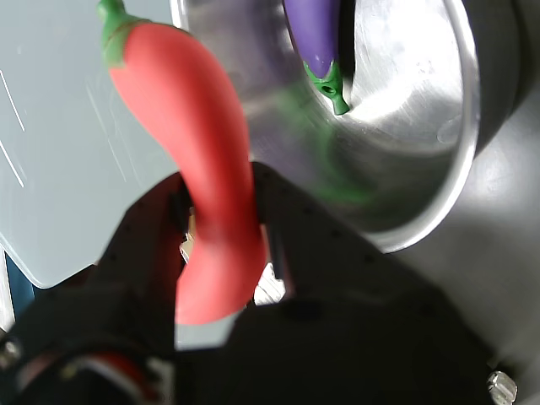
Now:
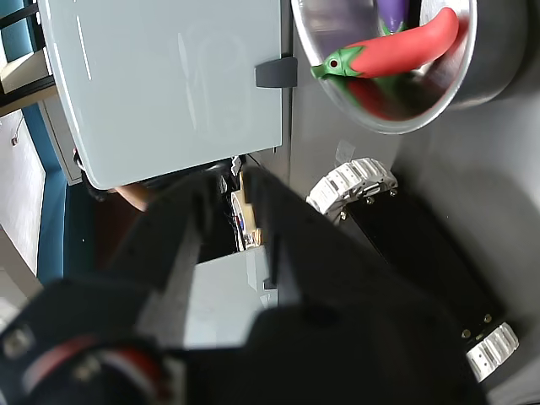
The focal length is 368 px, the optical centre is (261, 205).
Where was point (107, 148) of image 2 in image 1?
[39, 249]
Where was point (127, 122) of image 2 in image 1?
[50, 219]
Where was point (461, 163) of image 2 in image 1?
hidden
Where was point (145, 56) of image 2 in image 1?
[46, 145]
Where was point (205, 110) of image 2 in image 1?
[126, 184]
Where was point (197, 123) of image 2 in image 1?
[122, 200]
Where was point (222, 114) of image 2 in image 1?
[145, 183]
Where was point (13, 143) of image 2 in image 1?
out of view
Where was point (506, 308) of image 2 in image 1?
[499, 355]
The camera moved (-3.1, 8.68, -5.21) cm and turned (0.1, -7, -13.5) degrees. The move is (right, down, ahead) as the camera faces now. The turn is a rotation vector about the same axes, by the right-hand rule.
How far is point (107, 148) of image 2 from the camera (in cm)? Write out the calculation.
Same point in image 1: (39, 249)
Lens distortion: too large to triangulate
Depth by eye ≈ 54.0 cm
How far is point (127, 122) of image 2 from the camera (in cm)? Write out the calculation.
Same point in image 1: (50, 219)
Lens distortion: too large to triangulate
Depth by eye ≈ 52.9 cm
